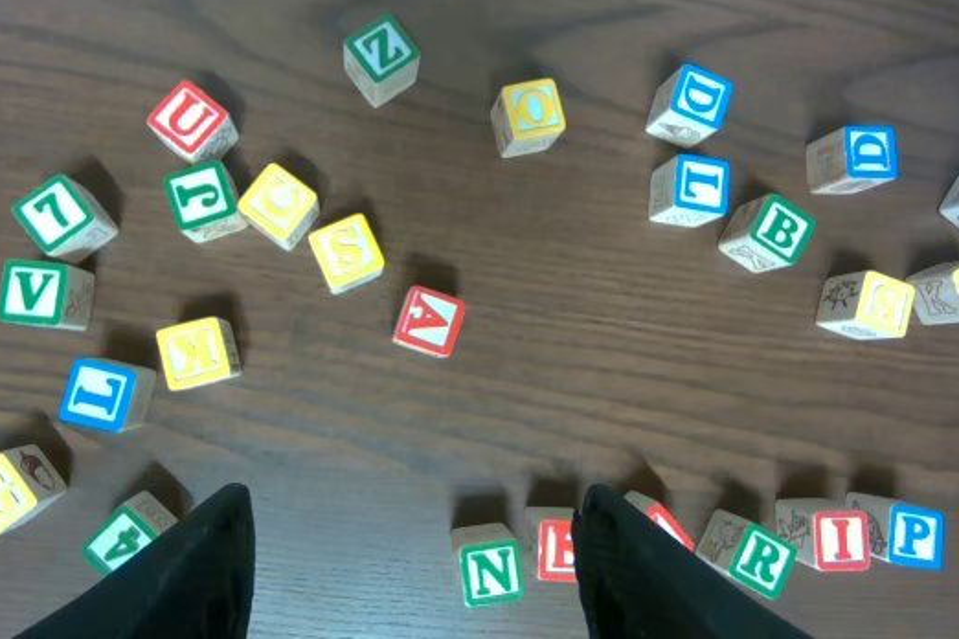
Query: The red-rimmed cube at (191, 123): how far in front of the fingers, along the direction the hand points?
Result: 237 mm more.
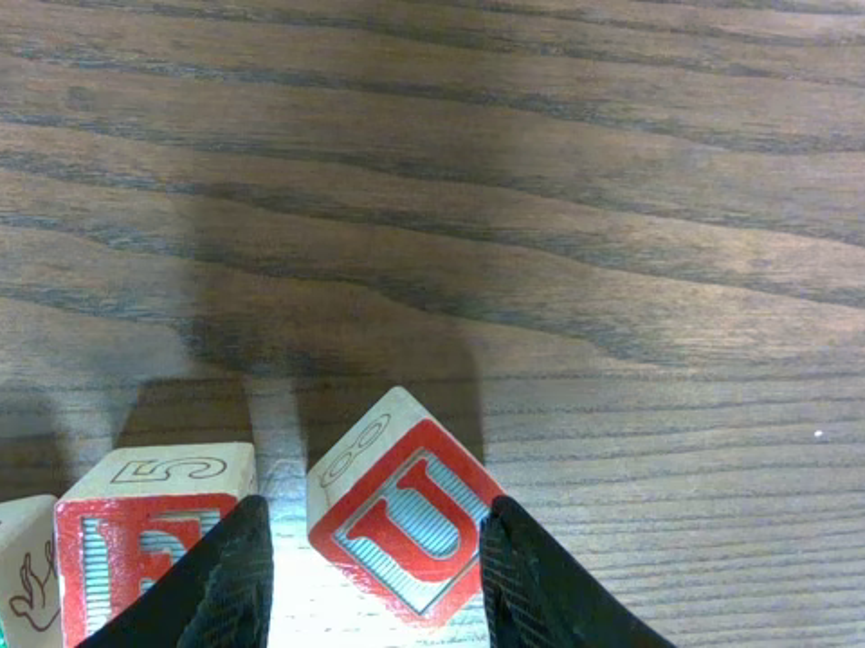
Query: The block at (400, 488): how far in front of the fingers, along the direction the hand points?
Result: 6 mm more.
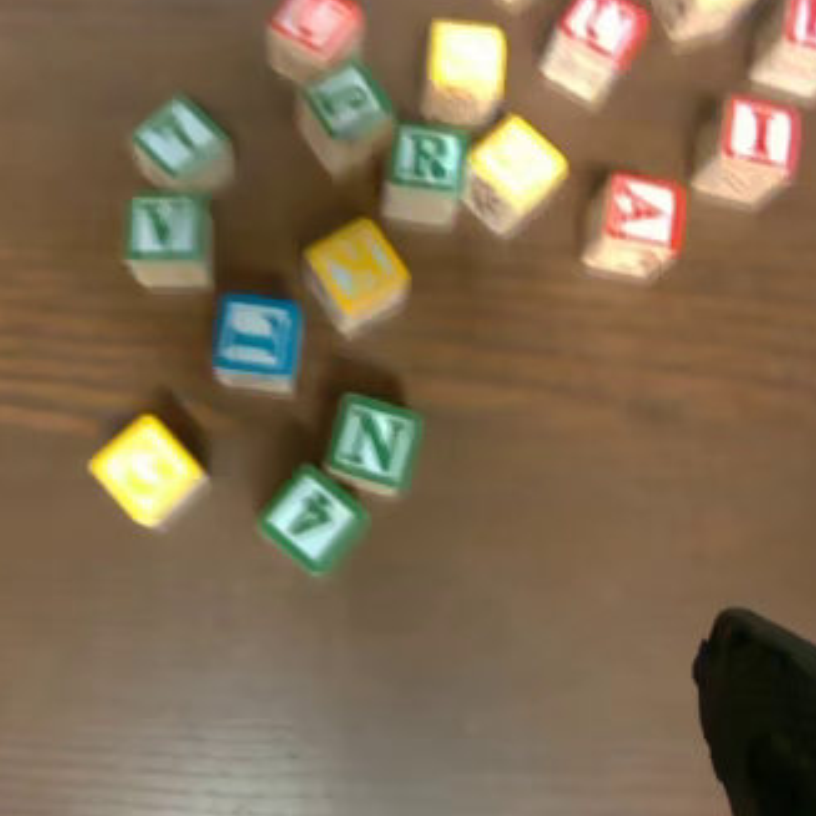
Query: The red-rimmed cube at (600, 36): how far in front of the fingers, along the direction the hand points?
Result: 297 mm more.
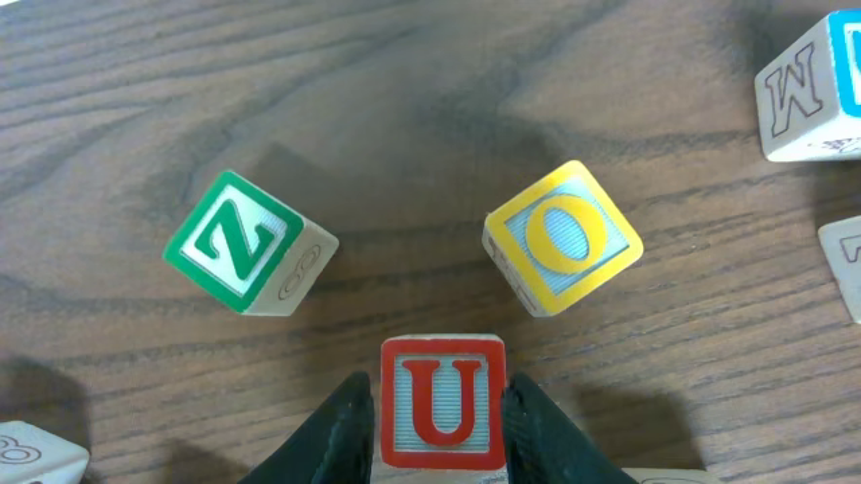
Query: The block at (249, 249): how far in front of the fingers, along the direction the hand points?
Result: 31 mm more.
